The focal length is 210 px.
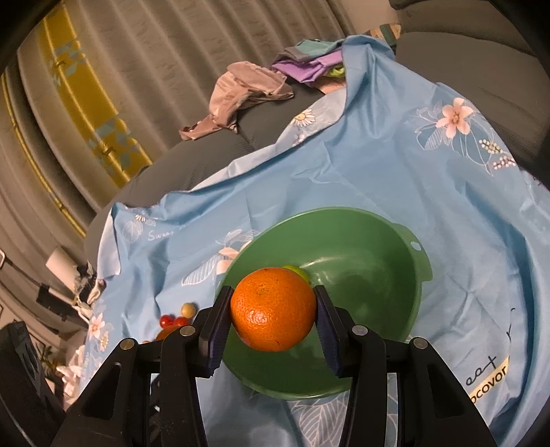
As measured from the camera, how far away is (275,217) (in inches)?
15.66

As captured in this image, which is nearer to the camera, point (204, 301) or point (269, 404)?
point (269, 404)

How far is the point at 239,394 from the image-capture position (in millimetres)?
172

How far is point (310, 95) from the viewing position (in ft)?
1.702

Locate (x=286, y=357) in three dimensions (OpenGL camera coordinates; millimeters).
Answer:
(13, -129, -198)

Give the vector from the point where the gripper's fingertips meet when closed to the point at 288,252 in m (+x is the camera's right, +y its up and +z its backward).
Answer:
(0.017, 0.014, -0.145)

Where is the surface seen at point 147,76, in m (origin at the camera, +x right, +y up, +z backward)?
(-0.591, 0.745, -0.643)

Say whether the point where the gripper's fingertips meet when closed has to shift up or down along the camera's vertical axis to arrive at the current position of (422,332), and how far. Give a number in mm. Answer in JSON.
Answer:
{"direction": "down", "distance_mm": 61}

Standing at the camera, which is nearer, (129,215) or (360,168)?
(360,168)

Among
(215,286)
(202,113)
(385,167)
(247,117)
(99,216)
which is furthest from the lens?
(202,113)

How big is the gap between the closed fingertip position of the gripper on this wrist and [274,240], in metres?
0.140

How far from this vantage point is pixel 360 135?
1.522 feet

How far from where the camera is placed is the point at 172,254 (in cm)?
49.1

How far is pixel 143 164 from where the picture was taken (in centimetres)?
88.7

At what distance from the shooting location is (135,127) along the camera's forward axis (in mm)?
768

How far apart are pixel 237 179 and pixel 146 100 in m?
0.703

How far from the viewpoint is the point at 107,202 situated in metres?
0.850

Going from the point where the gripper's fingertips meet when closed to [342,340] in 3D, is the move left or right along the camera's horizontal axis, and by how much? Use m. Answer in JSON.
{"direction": "right", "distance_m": 0.025}

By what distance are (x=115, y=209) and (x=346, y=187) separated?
66.8 cm

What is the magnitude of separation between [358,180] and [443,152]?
212 millimetres

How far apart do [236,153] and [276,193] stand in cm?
20.9

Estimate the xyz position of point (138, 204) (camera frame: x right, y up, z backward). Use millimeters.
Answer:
(-416, 96, -547)

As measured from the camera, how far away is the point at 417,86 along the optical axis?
0.356 m

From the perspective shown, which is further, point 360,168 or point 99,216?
point 99,216

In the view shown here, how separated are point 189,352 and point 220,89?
68.0 cm

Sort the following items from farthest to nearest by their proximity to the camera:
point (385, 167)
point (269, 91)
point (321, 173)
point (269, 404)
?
1. point (269, 91)
2. point (321, 173)
3. point (385, 167)
4. point (269, 404)

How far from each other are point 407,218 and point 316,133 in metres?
0.352
